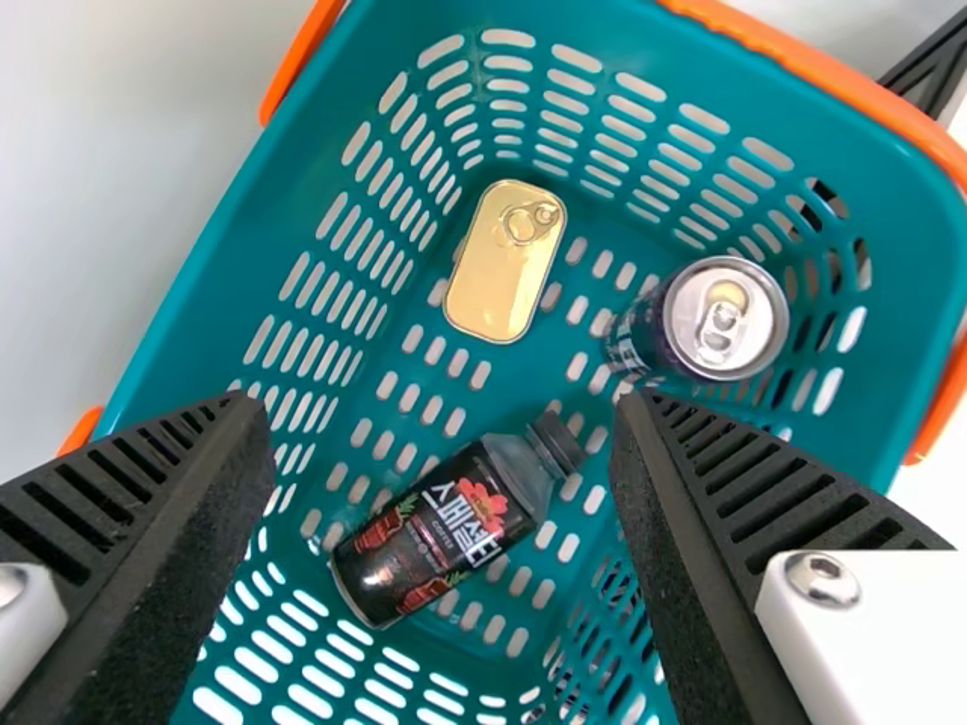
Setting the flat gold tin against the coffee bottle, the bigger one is the coffee bottle.
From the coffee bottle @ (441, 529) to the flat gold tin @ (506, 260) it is 16.5 cm.
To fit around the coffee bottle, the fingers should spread 6.3 cm.
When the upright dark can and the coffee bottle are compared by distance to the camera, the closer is the upright dark can.
